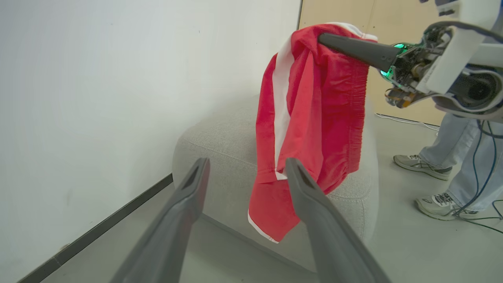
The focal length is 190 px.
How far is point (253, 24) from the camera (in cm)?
102.3
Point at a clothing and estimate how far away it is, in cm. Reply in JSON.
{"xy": [314, 117], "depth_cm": 20.3}
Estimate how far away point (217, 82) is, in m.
0.91
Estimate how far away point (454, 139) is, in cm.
78.3
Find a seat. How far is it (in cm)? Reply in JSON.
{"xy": [220, 137], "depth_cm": 50.0}
